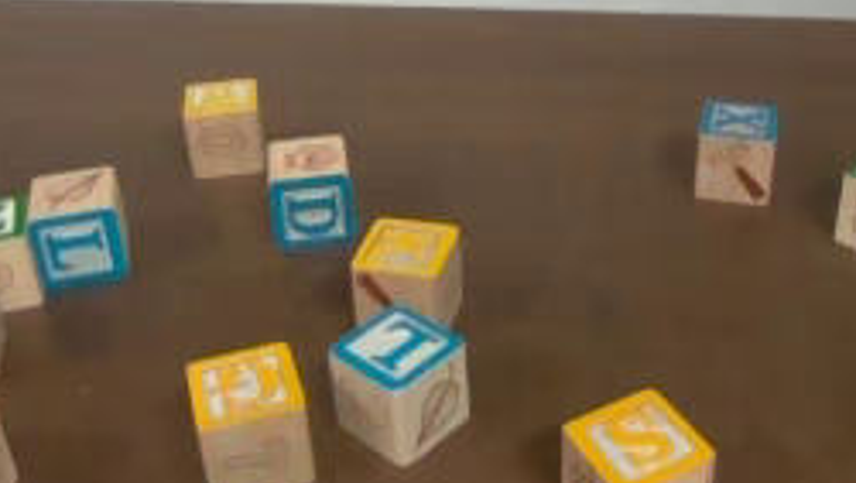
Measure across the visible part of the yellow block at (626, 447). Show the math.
Actual size ≈ 2.9 cm
Endpoints: (592, 461), (688, 423)
Size in pixels = sqrt((688 - 592)^2 + (461 - 423)^2) = 103 px
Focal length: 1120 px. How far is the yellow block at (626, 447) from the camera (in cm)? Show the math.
Depth = focal length * actual size / size in pixels = 1120 * 2.9 / 103 = 31.5 cm
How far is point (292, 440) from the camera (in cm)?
32.0
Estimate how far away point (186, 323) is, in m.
0.40
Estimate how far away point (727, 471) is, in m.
0.33
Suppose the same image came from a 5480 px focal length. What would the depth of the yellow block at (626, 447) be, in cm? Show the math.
Depth = focal length * actual size / size in pixels = 5480 * 2.9 / 103 = 154.3 cm
